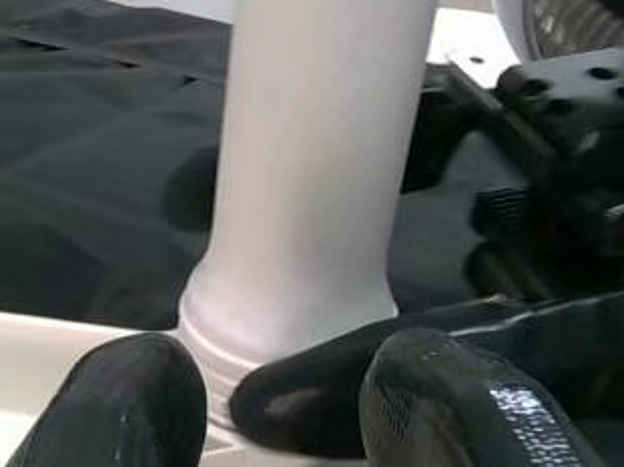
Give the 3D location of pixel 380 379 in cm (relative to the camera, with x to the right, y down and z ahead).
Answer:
(0.8, 1.7, 9.7)

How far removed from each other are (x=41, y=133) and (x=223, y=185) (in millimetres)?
251

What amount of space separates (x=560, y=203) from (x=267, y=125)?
0.066m

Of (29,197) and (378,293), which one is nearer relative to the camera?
(378,293)

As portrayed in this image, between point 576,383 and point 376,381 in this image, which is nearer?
point 376,381

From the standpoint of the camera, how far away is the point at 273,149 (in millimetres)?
179

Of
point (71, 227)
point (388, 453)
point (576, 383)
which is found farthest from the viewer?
point (71, 227)

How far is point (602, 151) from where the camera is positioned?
179 millimetres

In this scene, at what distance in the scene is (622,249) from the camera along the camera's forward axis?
18.2cm

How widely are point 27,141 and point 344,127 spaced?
0.270 m

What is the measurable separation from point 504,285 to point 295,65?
72 millimetres

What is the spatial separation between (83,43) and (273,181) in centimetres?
40.8

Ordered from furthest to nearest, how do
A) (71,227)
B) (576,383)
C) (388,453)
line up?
(71,227)
(576,383)
(388,453)

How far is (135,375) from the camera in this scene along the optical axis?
83 mm

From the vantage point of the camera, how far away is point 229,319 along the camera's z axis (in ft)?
0.625

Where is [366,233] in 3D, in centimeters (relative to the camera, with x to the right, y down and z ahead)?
(1.2, 0.0, 18.9)

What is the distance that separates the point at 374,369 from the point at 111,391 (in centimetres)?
3.6

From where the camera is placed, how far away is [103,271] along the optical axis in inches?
12.08

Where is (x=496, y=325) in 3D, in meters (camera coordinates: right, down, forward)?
(0.035, 0.018, 0.162)

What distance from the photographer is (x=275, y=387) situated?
165 millimetres

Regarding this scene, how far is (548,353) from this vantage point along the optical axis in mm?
161

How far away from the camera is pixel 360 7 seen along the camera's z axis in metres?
0.167

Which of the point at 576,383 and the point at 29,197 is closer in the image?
the point at 576,383
